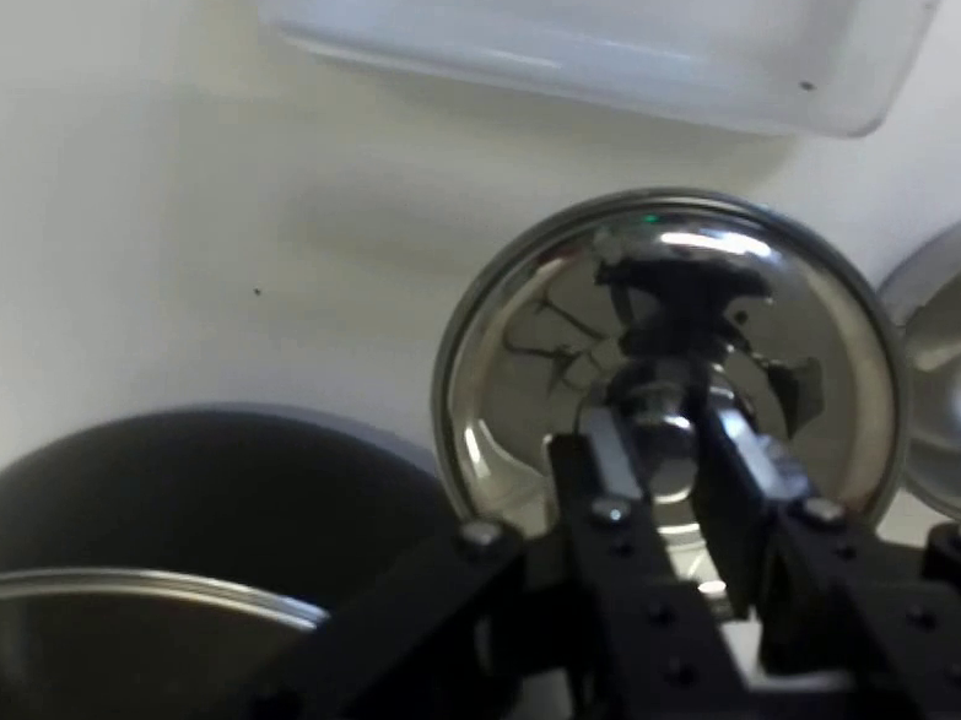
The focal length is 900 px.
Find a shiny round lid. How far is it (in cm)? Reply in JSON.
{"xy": [659, 279], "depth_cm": 17.7}
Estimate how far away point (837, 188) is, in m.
0.27
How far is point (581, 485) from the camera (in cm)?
14.5
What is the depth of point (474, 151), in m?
0.27
